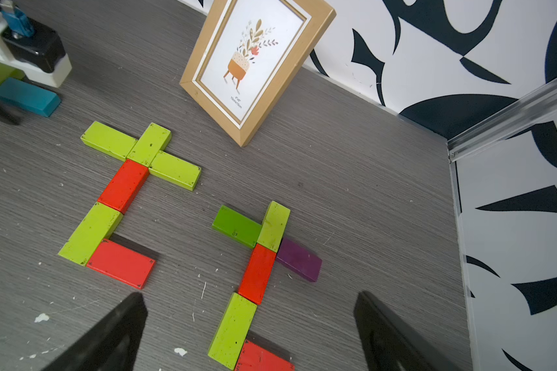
A grasp on the purple block at pixel (295, 256) requires a jaw opening of about 0.031 m.
Comparing the red block at pixel (115, 260) with the purple block at pixel (295, 256), the nearer to the camera is the red block.
Width-wise, the lime green rectangular block at pixel (104, 138) comes in at 0.032 m.
The direct distance between the lime green rectangular block at pixel (104, 138) and the purple block at pixel (295, 256) works out to 0.285 m.
The distance between the lens and the lime green rectangular block at pixel (104, 138) is 0.284 m.
